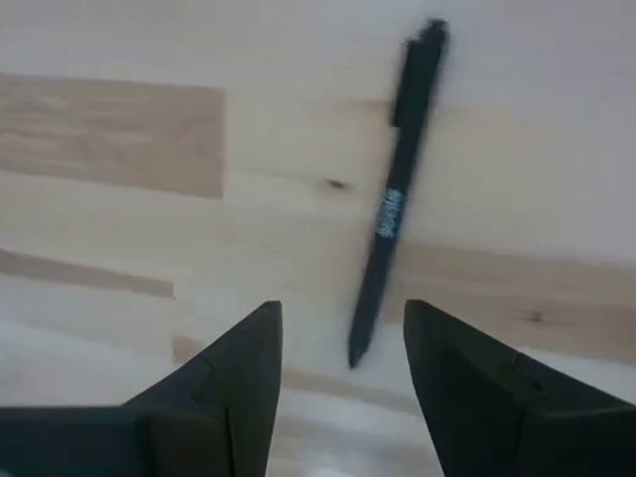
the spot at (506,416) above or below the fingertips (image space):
below
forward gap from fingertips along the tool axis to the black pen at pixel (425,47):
66 mm
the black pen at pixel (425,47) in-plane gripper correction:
right 32 mm and up 66 mm
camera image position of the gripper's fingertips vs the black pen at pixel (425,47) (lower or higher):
lower
